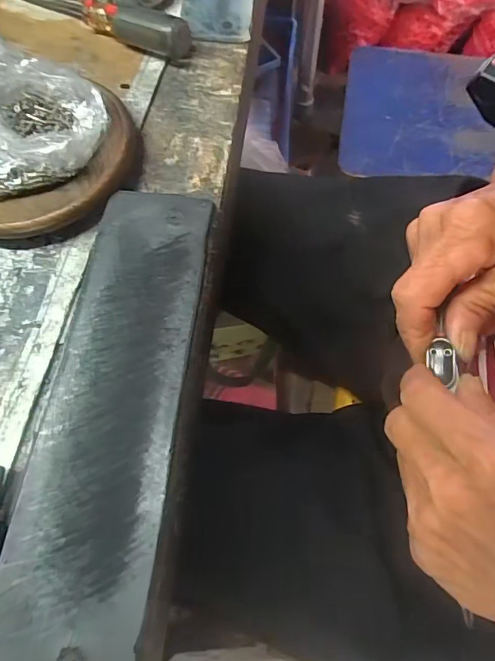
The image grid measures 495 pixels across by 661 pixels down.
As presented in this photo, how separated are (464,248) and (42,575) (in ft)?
0.698

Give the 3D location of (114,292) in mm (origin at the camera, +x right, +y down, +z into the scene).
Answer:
(-66, -20, 225)

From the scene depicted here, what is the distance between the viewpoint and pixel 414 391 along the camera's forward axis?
0.184 metres

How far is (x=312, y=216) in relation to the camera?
12.85 inches

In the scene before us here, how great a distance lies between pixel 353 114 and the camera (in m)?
0.947

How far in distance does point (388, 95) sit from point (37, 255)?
3.102 feet

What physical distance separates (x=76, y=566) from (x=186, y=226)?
15.9 cm

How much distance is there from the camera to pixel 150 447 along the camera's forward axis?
0.647 ft

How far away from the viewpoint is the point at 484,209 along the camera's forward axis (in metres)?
0.186

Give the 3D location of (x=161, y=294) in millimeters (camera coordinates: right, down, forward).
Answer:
(-42, -19, 225)

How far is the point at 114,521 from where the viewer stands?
0.620 feet

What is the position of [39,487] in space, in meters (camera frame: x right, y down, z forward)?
(-0.085, 0.063, 0.193)

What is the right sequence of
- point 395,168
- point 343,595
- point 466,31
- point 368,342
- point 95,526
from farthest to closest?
point 466,31
point 395,168
point 368,342
point 343,595
point 95,526

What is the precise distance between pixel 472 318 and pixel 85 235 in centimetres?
20.1

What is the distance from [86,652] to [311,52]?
1002 millimetres

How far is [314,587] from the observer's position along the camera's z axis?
0.292 m

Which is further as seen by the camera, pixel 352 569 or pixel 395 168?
pixel 395 168

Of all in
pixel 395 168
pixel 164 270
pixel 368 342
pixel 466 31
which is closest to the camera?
pixel 164 270

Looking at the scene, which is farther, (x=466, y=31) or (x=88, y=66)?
(x=466, y=31)

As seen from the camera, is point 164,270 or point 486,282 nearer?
point 486,282

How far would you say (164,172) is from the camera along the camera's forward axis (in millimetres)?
267

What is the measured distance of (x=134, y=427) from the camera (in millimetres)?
202

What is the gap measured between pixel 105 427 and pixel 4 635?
78mm
